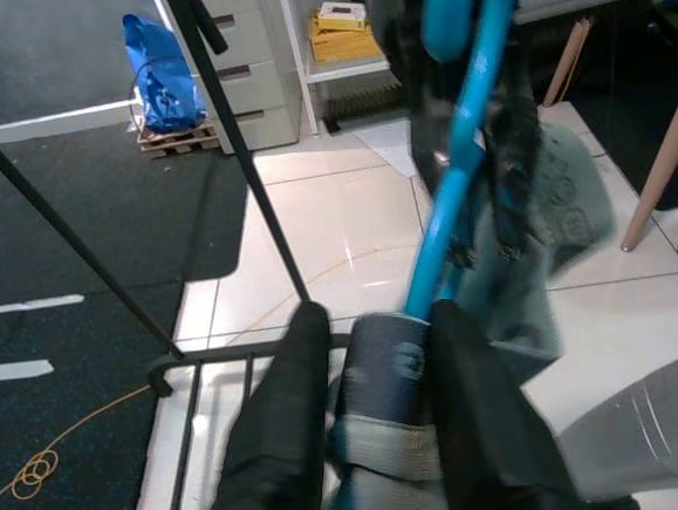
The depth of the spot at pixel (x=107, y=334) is 110.1 centimetres.
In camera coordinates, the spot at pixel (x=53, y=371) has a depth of 107.3 centimetres.
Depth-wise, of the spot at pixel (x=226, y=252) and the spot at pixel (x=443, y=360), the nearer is the spot at pixel (x=443, y=360).
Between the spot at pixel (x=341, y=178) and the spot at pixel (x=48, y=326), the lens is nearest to the spot at pixel (x=48, y=326).
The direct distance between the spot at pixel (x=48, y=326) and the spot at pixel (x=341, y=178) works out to 87.1 centimetres.
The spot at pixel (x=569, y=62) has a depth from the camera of 135.6 centimetres.
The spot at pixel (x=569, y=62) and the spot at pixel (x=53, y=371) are 156.7 centimetres apart.
